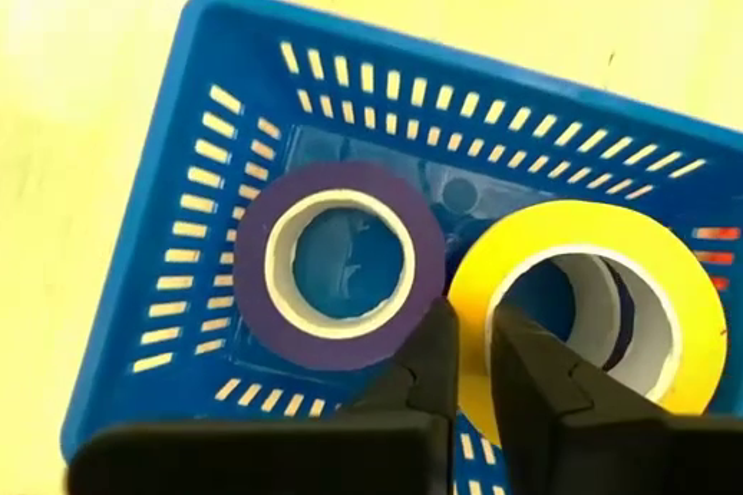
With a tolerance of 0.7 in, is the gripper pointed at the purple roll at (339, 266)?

no

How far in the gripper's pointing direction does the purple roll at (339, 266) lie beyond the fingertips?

~5.0 cm

